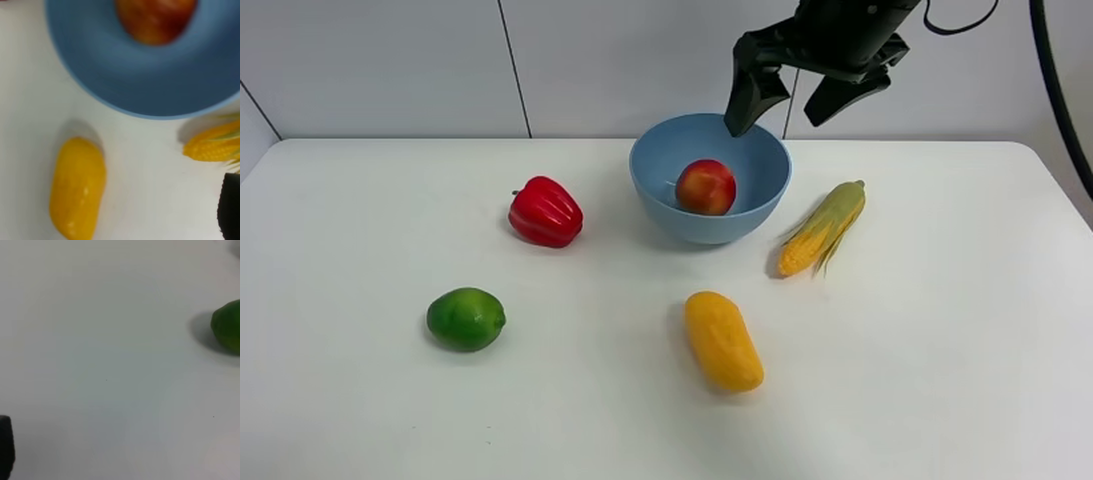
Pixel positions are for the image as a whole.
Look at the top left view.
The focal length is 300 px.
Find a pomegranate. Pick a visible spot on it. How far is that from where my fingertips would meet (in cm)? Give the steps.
Where the fingertips would meet: pixel (112, 199), depth ~ 12.0 cm
Pomegranate: pixel (154, 20), depth ~ 27.2 cm
Forward = object depth - fingertip depth = 27.2 - 12.0 = 15.2 cm
Right of the fingertips ~ 4.4 cm
Down from the fingertips ~ -12.1 cm
Straight-line distance = sqrt(forward**2 + right**2 + down**2) = sqrt(15.2**2 + 4.4**2 + (-12.1)**2) = 19.9 cm
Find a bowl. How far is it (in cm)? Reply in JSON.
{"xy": [142, 80], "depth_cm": 32.3}
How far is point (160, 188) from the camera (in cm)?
34.4
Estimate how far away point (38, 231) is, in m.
0.39
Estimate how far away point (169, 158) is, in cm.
33.8
